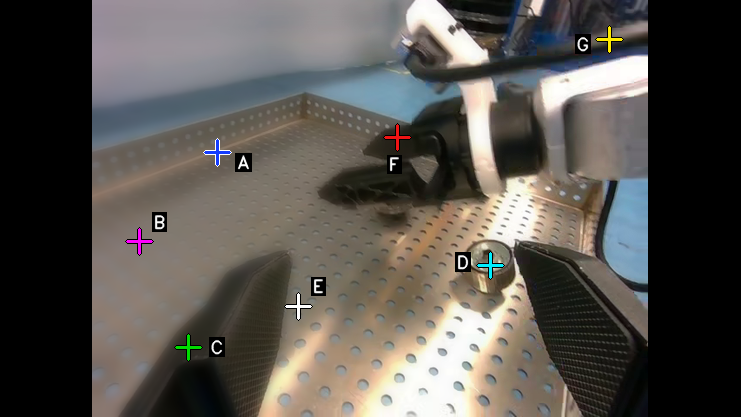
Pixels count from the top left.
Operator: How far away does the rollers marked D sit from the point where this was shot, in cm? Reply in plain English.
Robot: 25.3 centimetres from the camera.
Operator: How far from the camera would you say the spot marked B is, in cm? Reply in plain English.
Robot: It's roughly 26.7 centimetres from the lens.
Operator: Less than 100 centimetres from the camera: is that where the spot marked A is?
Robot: yes
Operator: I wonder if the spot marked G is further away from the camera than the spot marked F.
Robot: no
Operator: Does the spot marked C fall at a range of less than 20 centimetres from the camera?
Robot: yes
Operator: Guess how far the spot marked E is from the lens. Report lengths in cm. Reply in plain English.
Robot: I'd say 23.2 centimetres.
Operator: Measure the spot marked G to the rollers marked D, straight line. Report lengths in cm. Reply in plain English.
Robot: ~16.0 centimetres
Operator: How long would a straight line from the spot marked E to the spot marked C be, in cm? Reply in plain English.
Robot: The distance is about 17.4 centimetres.
